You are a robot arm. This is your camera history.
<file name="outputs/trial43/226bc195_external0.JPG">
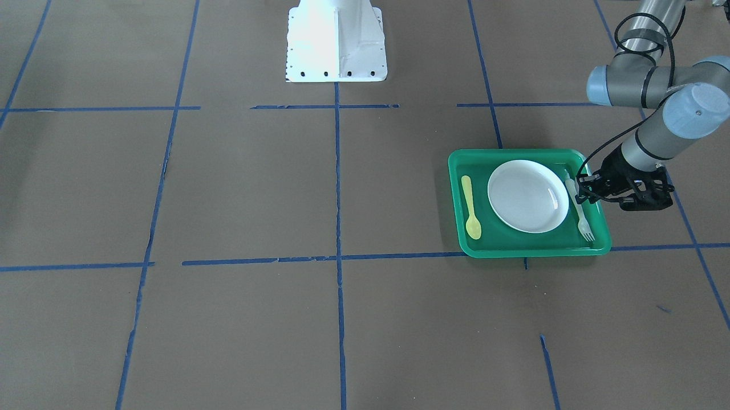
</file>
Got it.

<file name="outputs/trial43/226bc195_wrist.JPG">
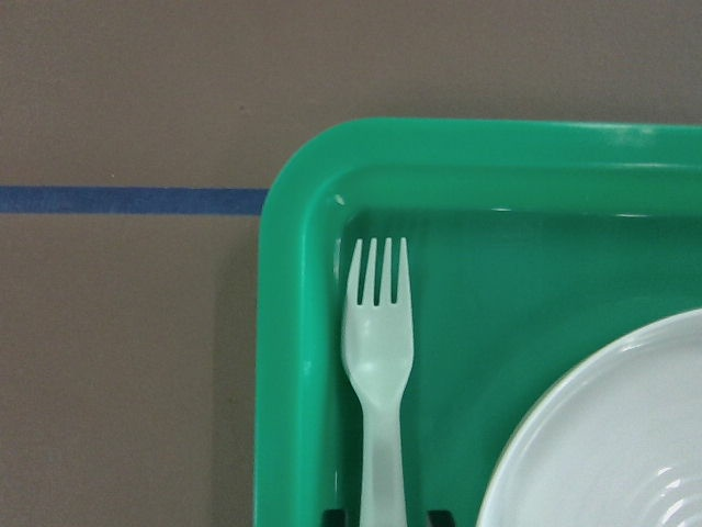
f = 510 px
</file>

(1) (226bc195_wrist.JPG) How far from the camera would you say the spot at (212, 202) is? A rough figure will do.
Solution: It's roughly 7 inches from the lens.
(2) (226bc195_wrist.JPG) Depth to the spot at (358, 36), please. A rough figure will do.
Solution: Around 7 inches.
